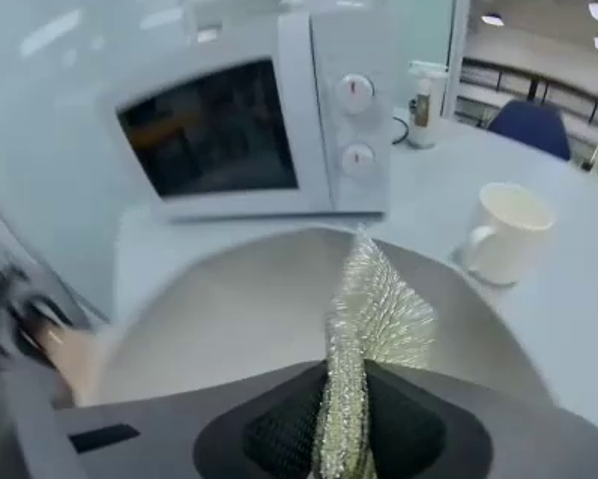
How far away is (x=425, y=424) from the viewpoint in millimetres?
52

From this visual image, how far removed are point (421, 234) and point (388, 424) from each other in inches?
9.36

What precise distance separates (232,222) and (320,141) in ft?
0.599

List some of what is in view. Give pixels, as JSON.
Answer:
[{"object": "scrubber", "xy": [365, 311]}]

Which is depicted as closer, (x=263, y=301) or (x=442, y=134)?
(x=263, y=301)

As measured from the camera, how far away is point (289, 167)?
0.934 ft

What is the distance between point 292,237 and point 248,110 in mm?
165

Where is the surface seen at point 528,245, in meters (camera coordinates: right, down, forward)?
(0.197, 0.004, 0.136)

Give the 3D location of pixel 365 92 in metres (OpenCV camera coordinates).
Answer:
(0.059, -0.142, 0.190)

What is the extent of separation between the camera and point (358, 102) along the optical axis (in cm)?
20.2

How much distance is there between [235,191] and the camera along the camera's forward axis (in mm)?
335

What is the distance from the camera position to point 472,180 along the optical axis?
1.053 feet

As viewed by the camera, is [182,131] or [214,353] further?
[182,131]

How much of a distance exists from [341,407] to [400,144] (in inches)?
20.17

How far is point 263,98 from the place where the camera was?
23.1 centimetres

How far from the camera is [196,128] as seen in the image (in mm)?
277

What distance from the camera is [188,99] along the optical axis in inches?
9.82

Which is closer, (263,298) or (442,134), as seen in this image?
(263,298)
